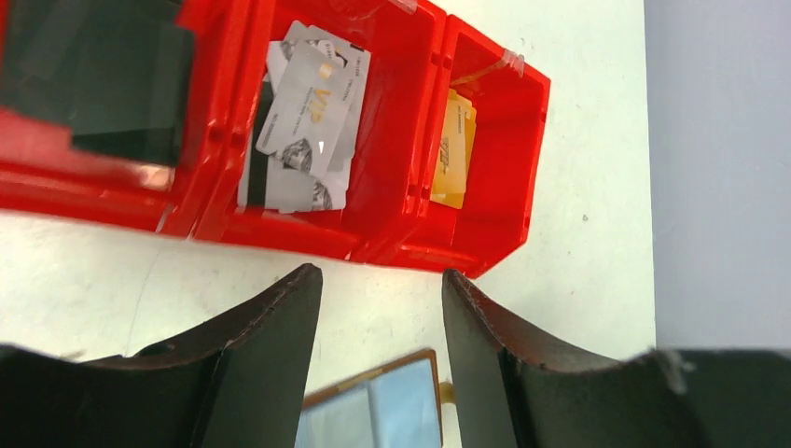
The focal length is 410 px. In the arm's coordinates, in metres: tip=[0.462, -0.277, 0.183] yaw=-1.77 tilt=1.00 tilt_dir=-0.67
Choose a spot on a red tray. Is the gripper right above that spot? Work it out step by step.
Red tray: at (280, 231)
Spot straight below the gripper: (270, 248)
Error right in the picture ≈ 0.003 m
Error up in the picture ≈ 0.011 m
Picture right, in the arm's axes = (cos(yaw), sin(yaw)) = (cos(-1.77), sin(-1.77)) = (-0.198, -0.980)
Picture up, in the arm's axes = (-sin(yaw), cos(yaw)) = (0.980, -0.198)
Move = error right * picture right + error up * picture up = 0.003 * (-0.198, -0.980) + 0.011 * (0.980, -0.198) = (0.010, -0.005) m
New position = tip + move = (0.462, -0.277) + (0.010, -0.005) = (0.472, -0.282) m
Distance to move = sqrt(0.010^2 + (-0.005)^2) = 0.011 m
Lined up (within 0.02 m)? 0.011 < 0.02, so yes
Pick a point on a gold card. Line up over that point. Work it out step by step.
Gold card: at (454, 149)
Spot straight below the gripper: (270, 248)
Error right in the picture ≈ 0.175 m
Error up in the picture ≈ 0.079 m
Picture right, in the arm's axes = (cos(yaw), sin(yaw)) = (cos(-1.77), sin(-1.77)) = (-0.198, -0.980)
Picture up, in the arm's axes = (-sin(yaw), cos(yaw)) = (0.980, -0.198)
Move = error right * picture right + error up * picture up = 0.175 * (-0.198, -0.980) + 0.079 * (0.980, -0.198) = (0.043, -0.187) m
New position = tip + move = (0.462, -0.277) + (0.043, -0.187) = (0.505, -0.464) m
Distance to move = sqrt(0.043^2 + (-0.187)^2) = 0.192 m
Lined up to begin with (within 0.02 m)? 0.192 >= 0.02, so no
